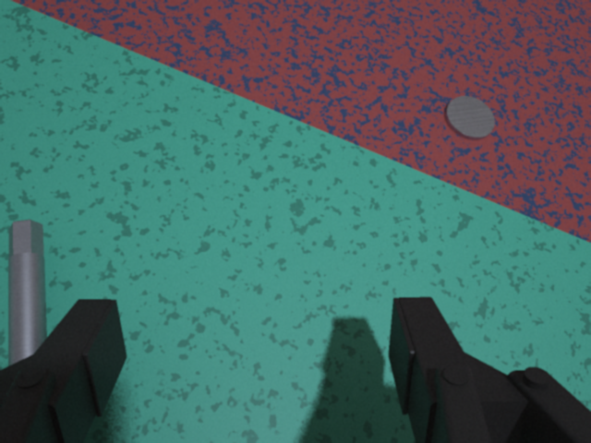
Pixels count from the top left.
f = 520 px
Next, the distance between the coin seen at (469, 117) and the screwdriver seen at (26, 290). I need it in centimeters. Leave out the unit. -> 15.8
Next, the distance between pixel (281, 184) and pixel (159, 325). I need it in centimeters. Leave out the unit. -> 5.8
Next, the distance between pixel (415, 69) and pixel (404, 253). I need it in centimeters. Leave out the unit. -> 8.1
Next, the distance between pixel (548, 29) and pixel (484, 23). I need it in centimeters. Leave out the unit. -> 3.0
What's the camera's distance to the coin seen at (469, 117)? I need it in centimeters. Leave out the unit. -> 19.6
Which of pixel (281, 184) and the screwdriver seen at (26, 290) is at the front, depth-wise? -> screwdriver seen at (26, 290)
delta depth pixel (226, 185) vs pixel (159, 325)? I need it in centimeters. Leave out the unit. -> 2.2
